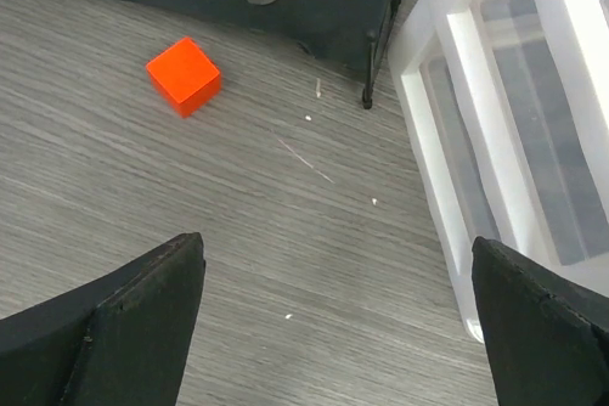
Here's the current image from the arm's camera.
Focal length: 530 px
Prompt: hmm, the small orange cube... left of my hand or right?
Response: left

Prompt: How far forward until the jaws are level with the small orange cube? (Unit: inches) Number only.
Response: 4.6

